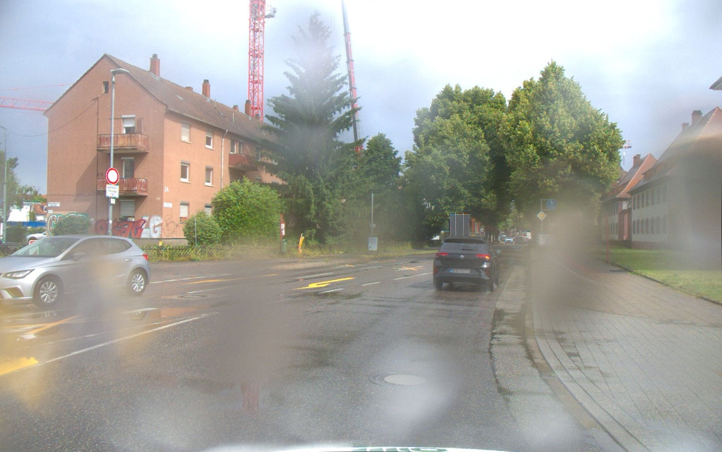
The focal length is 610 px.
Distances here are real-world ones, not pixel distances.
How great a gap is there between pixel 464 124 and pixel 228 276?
4147cm

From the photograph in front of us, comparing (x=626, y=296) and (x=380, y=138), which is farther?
(x=380, y=138)

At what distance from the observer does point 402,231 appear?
70.5 metres

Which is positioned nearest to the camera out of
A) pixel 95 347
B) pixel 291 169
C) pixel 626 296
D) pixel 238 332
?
pixel 95 347

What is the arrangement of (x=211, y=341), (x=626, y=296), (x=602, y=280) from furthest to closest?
(x=602, y=280) > (x=626, y=296) > (x=211, y=341)

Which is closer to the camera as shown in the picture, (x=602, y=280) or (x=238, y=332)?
(x=238, y=332)

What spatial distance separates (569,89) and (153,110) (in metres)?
26.9

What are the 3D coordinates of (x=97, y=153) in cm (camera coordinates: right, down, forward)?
(-1876, -455, 4231)

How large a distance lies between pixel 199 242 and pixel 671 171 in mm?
45892

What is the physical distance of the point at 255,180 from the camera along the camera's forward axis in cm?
5494

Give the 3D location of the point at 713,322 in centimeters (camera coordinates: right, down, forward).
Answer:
(646, 177, 1134)

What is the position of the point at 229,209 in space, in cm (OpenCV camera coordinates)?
(-984, -88, 4358)

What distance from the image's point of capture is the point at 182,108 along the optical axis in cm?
4474

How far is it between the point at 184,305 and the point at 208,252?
64.8 feet

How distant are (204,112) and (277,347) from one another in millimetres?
43763

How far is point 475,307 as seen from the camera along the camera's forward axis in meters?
16.8

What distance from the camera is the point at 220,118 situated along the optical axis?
5126cm

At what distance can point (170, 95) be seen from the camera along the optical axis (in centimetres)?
4577

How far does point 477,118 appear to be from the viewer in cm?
6598

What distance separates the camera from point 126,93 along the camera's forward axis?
41885 millimetres

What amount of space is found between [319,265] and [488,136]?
40527mm

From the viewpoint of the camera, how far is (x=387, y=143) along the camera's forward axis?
72.5 metres

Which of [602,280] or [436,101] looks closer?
[602,280]
